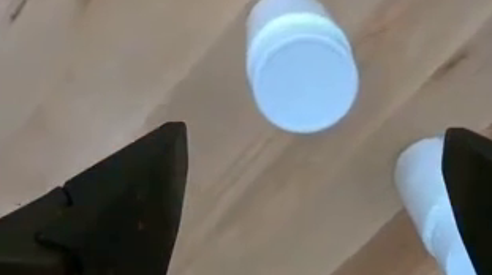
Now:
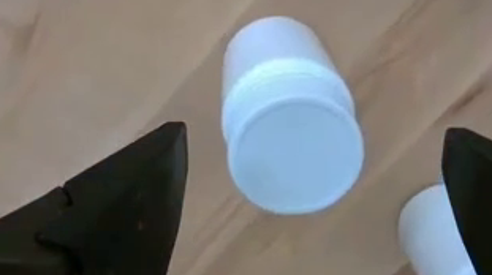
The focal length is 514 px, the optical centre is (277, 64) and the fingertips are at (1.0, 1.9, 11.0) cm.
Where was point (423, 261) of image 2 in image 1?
[412, 199]
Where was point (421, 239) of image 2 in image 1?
[412, 184]
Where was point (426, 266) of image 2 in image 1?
[415, 202]
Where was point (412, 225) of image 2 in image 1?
[405, 171]
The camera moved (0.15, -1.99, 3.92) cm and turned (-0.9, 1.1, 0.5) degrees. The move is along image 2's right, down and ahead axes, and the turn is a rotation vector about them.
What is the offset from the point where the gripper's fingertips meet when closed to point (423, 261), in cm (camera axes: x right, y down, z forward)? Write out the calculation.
Same point in image 1: (412, 199)
Lens distortion: small
With the camera's turn undone = (412, 199) rotated by (0.9, -1.1, -0.5) degrees = (402, 189)
Disparity in y = 189 - 261 = -72 px
Pixels from centre = 189 - 64 = 125 px
Depth = (focal length * move down - pixels from centre * move ahead) / disparity = (514 * (-1.99) - 125 * 3.92) / (-72) = (-1022.86 - 490) / (-72) = -1512.86 / (-72) = 21.0 cm
Right of the camera = (x - centre x) * depth / focal length = (423 - 277) * 21.0 / 514 = 6.0 cm
Down from the camera = (y - centre y) * depth / focal length = (261 - 64) * 21.0 / 514 = 8.0 cm
From the fingertips = (right, down, depth) - fingertips = (6.0, 8.0, 21.0) - (1.0, 1.9, 11.0) = (5.0, 6.1, 10.0) cm
Would closing now pinch that exact spot? no
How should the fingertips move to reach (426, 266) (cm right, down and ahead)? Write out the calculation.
Same point in image 1: (415, 202)
Lens distortion: small
With the camera's turn undone = (415, 202) rotated by (0.9, -1.1, -0.5) degrees = (405, 192)
Disparity in y = 192 - 266 = -74 px
Pixels from centre = 192 - 64 = 128 px
Depth = (focal length * move down - pixels from centre * move ahead) / disparity = (514 * (-1.99) - 128 * 3.92) / (-74) = (-1022.86 - 501.76) / (-74) = -1524.62 / (-74) = 20.6 cm
Right of the camera = (x - centre x) * depth / focal length = (426 - 277) * 20.6 / 514 = 6.0 cm
Down from the camera = (y - centre y) * depth / focal length = (266 - 64) * 20.6 / 514 = 8.1 cm
From the fingertips = (right, down, depth) - fingertips = (6.0, 8.1, 20.6) - (1.0, 1.9, 11.0) = (5.0, 6.2, 9.6) cm
Would closing now pinch that exact spot? no
